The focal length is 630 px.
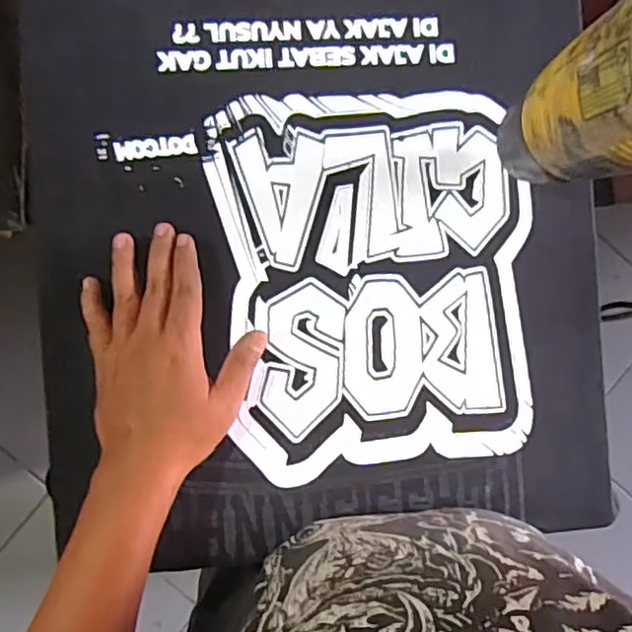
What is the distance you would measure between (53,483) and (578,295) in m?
0.40

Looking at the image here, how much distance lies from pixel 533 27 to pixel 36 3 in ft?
1.14

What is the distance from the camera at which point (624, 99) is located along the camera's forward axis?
0.25 m

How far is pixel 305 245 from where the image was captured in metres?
0.46

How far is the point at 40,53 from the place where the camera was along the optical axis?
473mm

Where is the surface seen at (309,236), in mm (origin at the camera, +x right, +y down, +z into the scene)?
(-2, -54, 459)

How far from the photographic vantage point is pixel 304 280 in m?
0.46

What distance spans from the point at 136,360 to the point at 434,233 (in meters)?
0.23

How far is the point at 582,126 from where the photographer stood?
0.29 m

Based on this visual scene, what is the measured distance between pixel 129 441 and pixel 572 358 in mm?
315

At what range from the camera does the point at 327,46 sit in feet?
1.55

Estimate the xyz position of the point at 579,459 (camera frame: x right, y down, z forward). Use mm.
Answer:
(197, 108, 443)

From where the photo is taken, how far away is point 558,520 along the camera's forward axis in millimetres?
435

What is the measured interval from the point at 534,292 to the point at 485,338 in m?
0.05

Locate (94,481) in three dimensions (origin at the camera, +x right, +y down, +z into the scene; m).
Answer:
(-0.138, 0.107, 0.397)

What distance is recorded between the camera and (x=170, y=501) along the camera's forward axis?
0.40 meters

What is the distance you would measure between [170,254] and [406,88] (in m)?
0.21

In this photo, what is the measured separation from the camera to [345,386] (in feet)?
1.47
